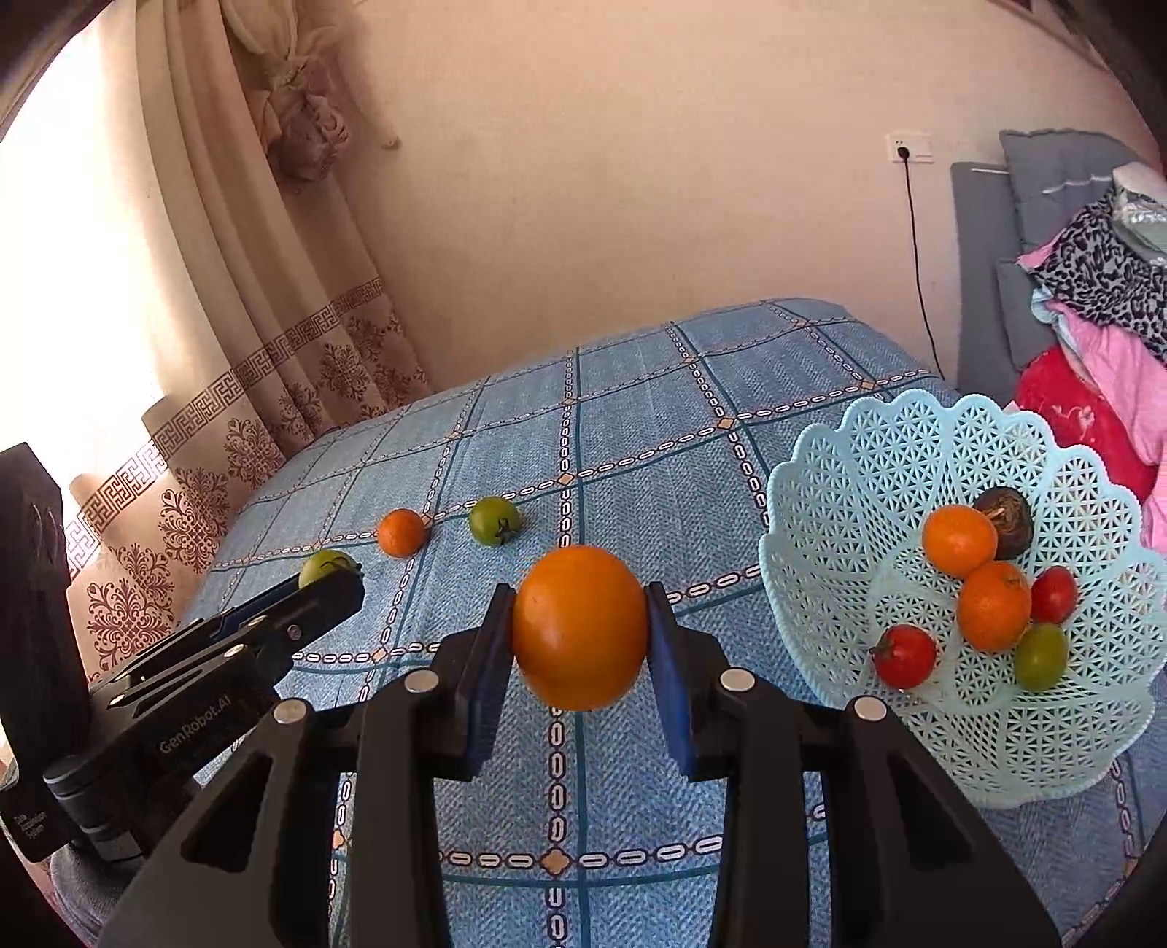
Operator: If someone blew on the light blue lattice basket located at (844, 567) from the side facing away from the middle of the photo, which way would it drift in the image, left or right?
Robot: left
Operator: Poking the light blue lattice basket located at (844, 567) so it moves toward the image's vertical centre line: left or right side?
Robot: right
